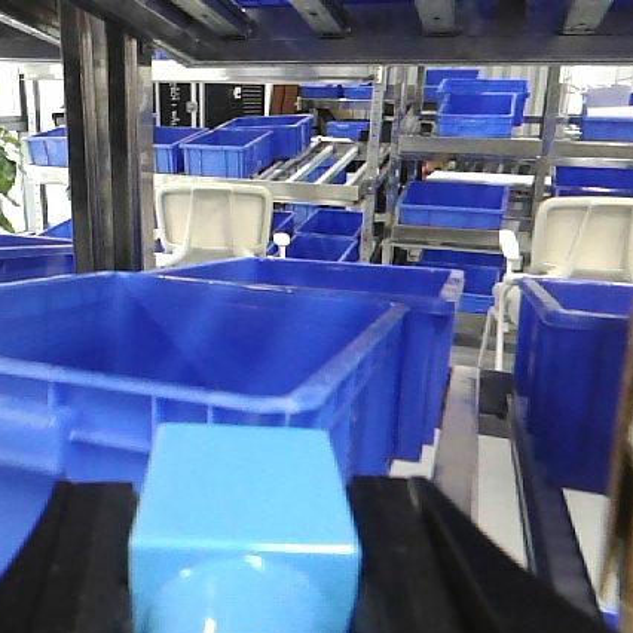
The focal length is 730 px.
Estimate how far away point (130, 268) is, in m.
0.972
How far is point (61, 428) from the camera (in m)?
0.332
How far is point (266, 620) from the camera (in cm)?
8.7
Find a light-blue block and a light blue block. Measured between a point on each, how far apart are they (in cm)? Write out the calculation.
Light-blue block: pixel (241, 498), depth ~ 10.2 cm
Light blue block: pixel (241, 565), depth ~ 9.3 cm
Gap across the image ~ 0.6 cm
Depth gap = 10.2 - 9.3 = 0.9 cm
Distance = sqrt(gap across the image**2 + depth gap**2) = sqrt(0.6**2 + 0.9**2) = 1.1 cm
